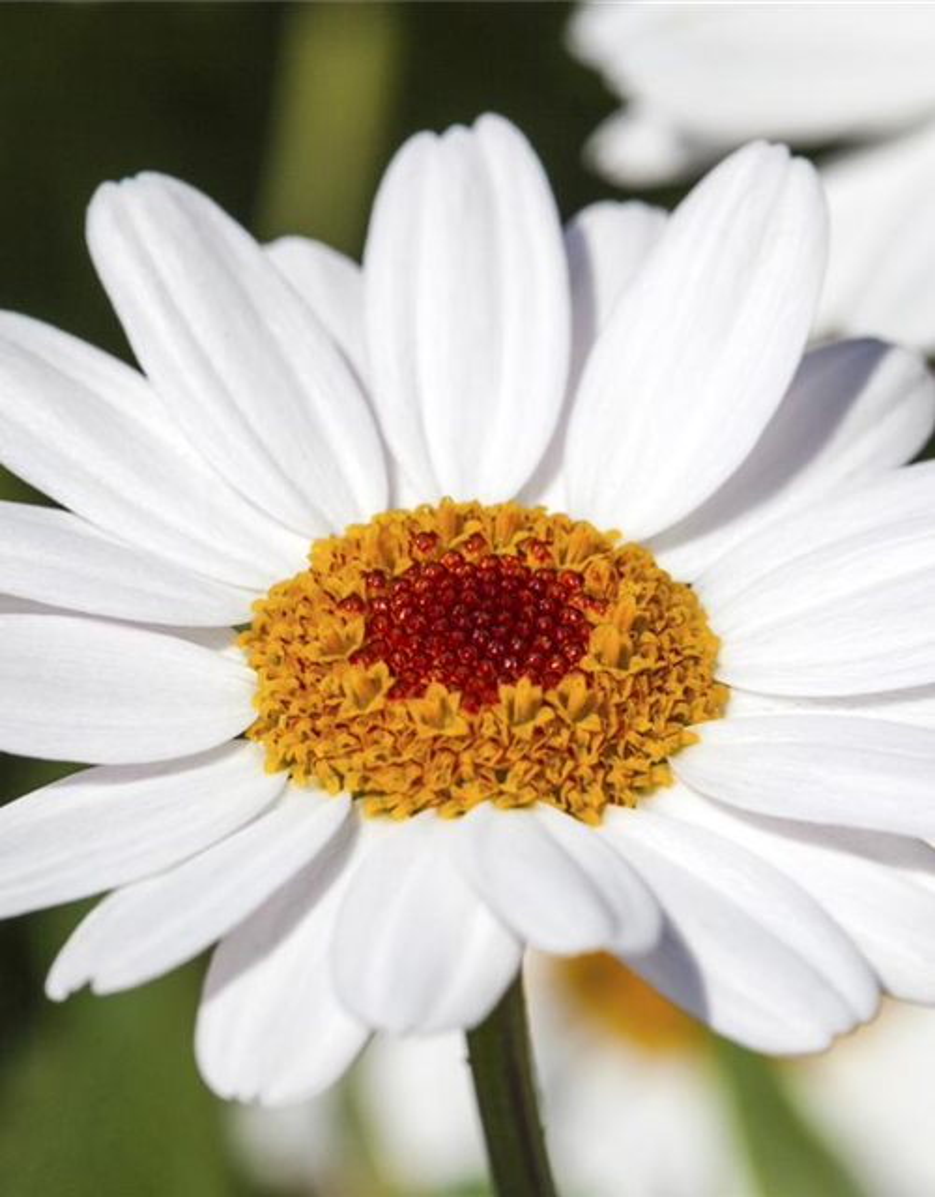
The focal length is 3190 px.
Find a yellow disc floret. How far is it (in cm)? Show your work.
Location: (479, 663)
Edges: (251, 659), (711, 666)
Size in the image = √((711 − 251)² + (666 − 659)²) = 460 px
Actual size ≈ 1.5 cm
Distance = focal length × actual size ÷ size in the image = 3190 × 1.5 ÷ 460 = 10.4 cm
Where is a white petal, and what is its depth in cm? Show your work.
Location: (698, 346)
Edges: (608, 526), (795, 159)
Size in the image = √((795 − 608)² + (526 − 159)²) = 412 px
Actual size ≈ 1.4 cm
Distance = focal length × actual size ÷ size in the image = 3190 × 1.4 ÷ 412 = 10.8 cm
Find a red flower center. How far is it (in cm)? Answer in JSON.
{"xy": [474, 621], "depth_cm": 10.6}
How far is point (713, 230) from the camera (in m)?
0.11
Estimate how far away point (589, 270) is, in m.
0.12
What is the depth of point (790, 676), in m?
0.10
